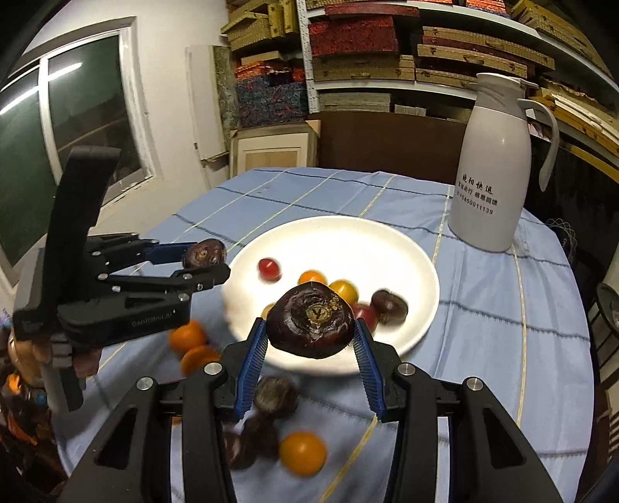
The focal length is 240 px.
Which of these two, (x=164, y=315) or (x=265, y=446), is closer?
(x=164, y=315)

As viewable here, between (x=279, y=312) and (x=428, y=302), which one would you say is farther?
(x=428, y=302)

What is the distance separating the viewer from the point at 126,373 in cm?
20.9

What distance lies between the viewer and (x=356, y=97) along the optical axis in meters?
0.988

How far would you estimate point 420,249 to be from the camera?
292mm

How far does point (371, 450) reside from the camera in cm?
14.7

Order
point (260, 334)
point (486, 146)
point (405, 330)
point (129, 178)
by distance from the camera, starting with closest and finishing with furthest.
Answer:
point (260, 334) < point (405, 330) < point (486, 146) < point (129, 178)

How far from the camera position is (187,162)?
1.241m

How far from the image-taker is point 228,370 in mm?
76

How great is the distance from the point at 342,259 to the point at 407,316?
128mm

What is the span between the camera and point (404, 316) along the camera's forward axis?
221 mm

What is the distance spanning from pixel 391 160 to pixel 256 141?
0.810 m

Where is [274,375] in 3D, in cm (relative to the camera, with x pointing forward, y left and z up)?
(21.5, 3.6, -11.0)

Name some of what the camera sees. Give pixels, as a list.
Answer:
- dark window [77, 116]

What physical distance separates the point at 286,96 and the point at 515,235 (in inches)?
54.37

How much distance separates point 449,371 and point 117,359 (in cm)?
40.5

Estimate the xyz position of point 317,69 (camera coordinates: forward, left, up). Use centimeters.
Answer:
(93.8, -2.9, 100.8)

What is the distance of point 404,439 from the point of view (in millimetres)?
44
